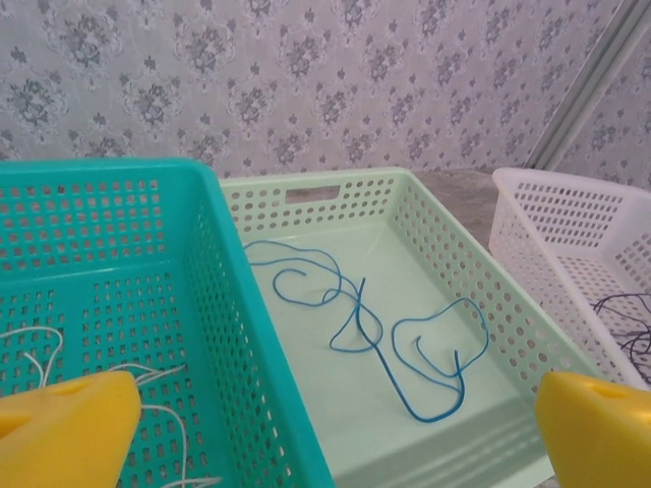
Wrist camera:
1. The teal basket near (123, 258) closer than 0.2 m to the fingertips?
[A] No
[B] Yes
[A] No
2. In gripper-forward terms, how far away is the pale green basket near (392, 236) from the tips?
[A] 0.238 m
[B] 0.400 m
[B] 0.400 m
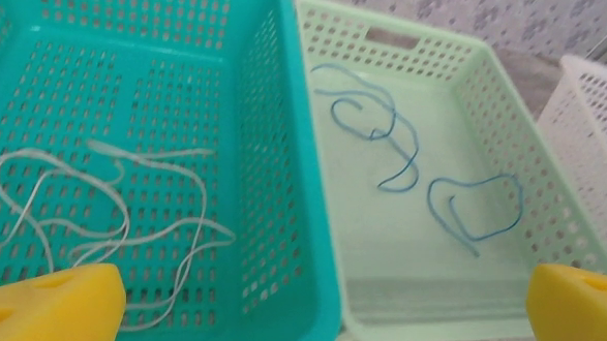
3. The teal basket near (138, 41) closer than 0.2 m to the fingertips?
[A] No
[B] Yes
[A] No
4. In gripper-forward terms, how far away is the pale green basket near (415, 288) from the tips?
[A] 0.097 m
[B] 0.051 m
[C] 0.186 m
[C] 0.186 m
